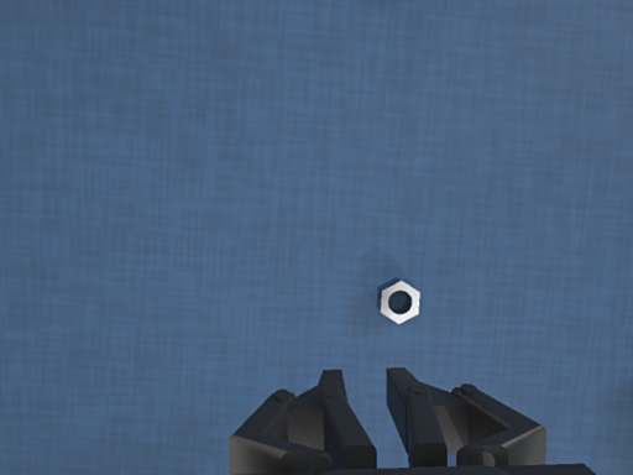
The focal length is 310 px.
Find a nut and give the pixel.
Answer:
(404, 308)

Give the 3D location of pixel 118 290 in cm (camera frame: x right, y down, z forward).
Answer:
(-10.5, 2.8, 16.2)

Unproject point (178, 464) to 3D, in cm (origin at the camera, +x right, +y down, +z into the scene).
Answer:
(-7.6, 12.5, 16.9)

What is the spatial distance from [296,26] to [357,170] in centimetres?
7.9

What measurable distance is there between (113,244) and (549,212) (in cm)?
23.3

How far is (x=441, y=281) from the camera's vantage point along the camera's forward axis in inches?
6.52

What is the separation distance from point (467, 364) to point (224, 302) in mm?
138

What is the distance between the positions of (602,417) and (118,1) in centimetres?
34.1

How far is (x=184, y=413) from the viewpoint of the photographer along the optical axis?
0.17 meters

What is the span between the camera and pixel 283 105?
0.16m

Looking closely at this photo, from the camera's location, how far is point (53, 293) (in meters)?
0.16

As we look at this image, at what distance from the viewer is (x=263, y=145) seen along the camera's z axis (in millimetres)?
159

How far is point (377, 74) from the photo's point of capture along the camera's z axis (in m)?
0.16

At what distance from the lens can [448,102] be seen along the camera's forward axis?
0.16m

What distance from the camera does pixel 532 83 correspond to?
16.0cm
